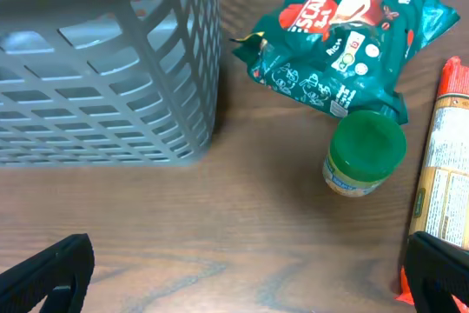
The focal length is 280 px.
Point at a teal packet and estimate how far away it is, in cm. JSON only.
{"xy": [327, 49], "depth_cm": 31.8}
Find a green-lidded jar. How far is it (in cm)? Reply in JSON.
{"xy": [366, 153], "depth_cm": 25.5}
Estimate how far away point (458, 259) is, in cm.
7.3
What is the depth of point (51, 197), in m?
0.355
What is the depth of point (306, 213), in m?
0.319
